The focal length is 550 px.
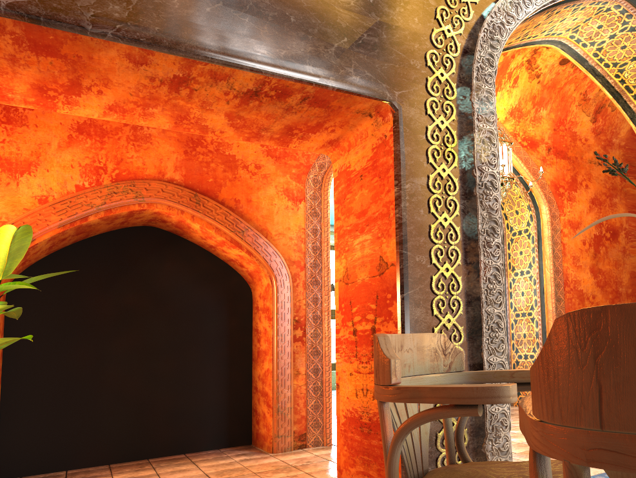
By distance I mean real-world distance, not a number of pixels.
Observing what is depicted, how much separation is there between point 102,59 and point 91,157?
2982mm

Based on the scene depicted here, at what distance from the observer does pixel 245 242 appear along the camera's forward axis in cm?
646

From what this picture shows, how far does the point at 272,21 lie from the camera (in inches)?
137

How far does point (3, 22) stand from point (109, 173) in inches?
125

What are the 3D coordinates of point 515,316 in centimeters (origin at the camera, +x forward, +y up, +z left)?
(863, -127, -325)

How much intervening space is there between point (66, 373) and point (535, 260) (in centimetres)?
635

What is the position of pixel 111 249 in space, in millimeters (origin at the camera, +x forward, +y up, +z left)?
(6819, -138, 2231)

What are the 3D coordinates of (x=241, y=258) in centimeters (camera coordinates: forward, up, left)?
(669, -24, 84)

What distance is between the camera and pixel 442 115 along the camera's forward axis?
380 cm

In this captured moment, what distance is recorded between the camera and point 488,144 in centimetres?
379

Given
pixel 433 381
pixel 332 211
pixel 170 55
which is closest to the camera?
pixel 433 381

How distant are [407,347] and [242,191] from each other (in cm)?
477

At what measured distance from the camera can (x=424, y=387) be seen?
5.06ft

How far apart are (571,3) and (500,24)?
1310 millimetres

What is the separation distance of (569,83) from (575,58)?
95.2 inches

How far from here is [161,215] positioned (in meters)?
6.47

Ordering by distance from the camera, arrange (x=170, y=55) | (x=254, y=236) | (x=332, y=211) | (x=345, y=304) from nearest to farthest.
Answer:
(x=170, y=55) → (x=345, y=304) → (x=254, y=236) → (x=332, y=211)

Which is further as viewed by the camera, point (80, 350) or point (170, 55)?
point (80, 350)

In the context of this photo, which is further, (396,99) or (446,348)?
(396,99)

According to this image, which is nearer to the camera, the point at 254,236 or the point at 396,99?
the point at 396,99

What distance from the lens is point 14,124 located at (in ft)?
19.6

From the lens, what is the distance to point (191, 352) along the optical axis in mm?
6874

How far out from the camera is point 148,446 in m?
6.54
